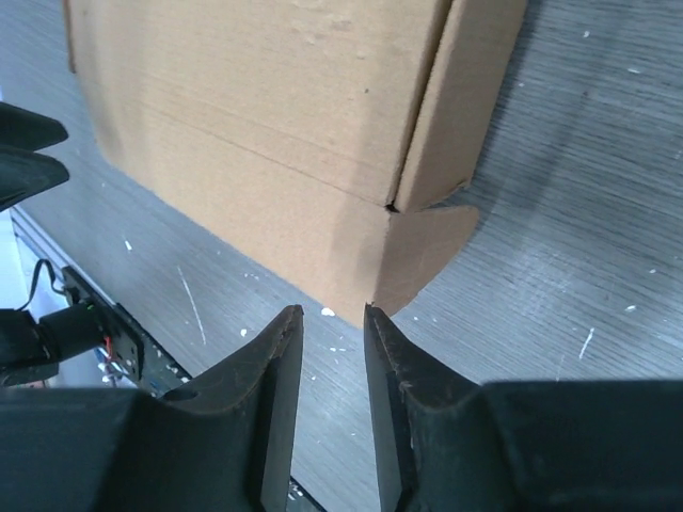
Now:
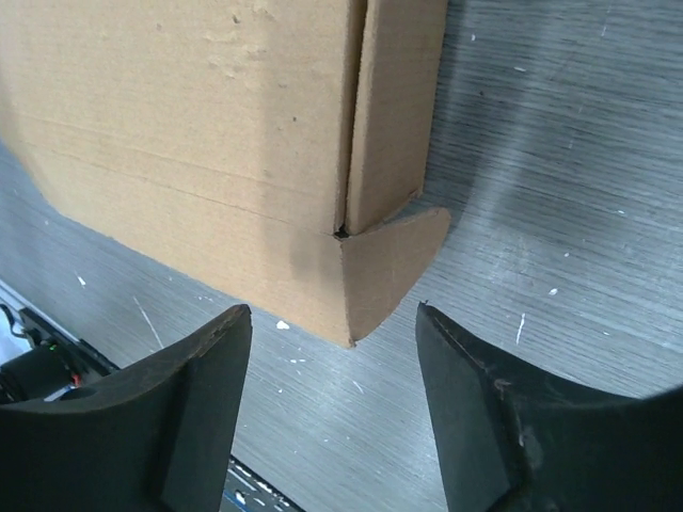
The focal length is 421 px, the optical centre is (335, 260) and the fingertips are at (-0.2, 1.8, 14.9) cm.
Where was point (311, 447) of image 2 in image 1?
[336, 439]
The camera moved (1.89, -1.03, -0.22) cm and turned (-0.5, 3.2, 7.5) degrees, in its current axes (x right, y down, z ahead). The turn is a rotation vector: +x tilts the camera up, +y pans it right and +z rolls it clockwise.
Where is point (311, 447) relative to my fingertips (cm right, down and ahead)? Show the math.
In image 1: (336, 439)
Lens distortion: small
With the camera's turn undone = (336, 439) rotated by (0.5, -3.2, -7.5) degrees = (336, 435)
Parallax in x = 336 − 311 = 25 px
Pixels from centre = 336 − 335 = 1 px
Depth = (focal length × move right − pixels from centre × move ahead) / parallax = (421 × 1.89 − 1 × (-0.22)) / 25 = (795.69 − (-0.22)) / 25 = 795.91 / 25 = 31.8 cm
Right of the camera = (x − centre x) × depth / focal length = (311 − 335) × 31.8 / 421 = -1.8 cm
Down from the camera = (y − centre y) × depth / focal length = (447 − 260) × 31.8 / 421 = 14.1 cm
From the fingertips = (right, down, depth) − fingertips = (-1.8, 14.1, 31.8) − (-0.2, 1.8, 14.9) = (-1.6, 12.3, 16.9) cm
Would the fingertips close on that exact spot? no
